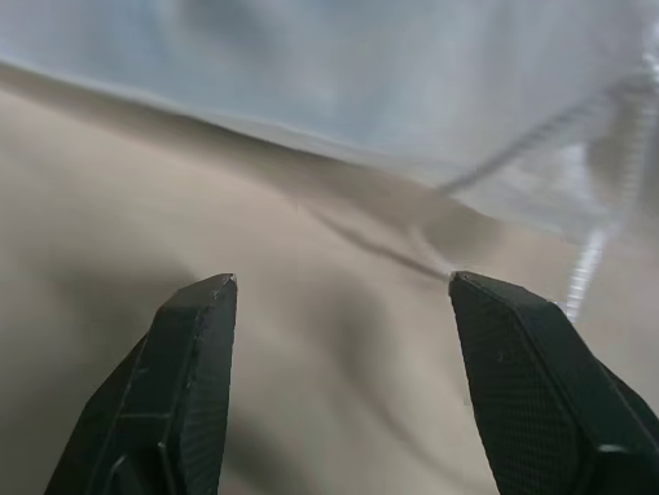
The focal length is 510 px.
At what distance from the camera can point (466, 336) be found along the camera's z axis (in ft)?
0.34

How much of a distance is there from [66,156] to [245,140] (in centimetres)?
4.8

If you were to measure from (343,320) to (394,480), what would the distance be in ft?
0.12

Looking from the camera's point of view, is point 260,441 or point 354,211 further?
point 354,211

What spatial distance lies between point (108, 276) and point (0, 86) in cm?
6.8

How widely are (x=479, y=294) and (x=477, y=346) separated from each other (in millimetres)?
10

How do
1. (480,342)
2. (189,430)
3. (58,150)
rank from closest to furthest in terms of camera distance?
(189,430) < (480,342) < (58,150)

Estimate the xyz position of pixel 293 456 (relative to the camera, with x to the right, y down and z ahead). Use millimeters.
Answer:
(-7, 42, 101)

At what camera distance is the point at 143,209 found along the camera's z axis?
124mm

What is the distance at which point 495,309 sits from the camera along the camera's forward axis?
8.3cm

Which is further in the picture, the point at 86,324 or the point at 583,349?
the point at 86,324

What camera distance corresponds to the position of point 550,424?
0.06 m

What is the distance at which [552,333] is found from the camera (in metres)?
0.07

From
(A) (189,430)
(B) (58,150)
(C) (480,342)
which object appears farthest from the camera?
(B) (58,150)

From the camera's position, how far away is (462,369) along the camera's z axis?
12.5 centimetres

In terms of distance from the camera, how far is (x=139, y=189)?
5.01 inches

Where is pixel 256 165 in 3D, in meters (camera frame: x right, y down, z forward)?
(-0.021, -0.023, 0.144)

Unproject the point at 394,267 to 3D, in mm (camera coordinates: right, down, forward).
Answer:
(17, 5, 139)

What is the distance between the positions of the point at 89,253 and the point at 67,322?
0.02 metres

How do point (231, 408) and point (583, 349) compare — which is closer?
point (583, 349)

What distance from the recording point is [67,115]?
13.4cm

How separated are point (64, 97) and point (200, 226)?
55 millimetres

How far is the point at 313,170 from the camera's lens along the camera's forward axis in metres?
0.15
